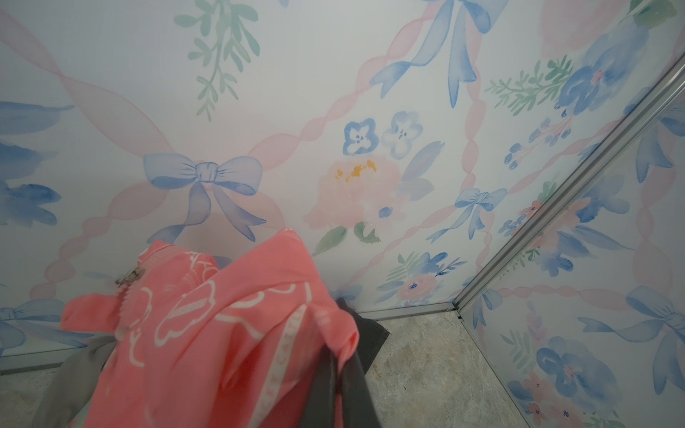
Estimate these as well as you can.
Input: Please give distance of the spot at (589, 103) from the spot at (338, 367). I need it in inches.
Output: About 26.5 inches
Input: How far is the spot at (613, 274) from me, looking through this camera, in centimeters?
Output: About 53.6 centimeters
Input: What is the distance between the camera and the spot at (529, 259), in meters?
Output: About 0.683 meters
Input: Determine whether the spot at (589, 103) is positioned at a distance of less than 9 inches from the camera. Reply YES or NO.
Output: NO
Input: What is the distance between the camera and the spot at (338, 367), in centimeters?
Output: About 8.3 centimeters
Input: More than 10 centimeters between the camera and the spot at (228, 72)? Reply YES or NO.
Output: YES
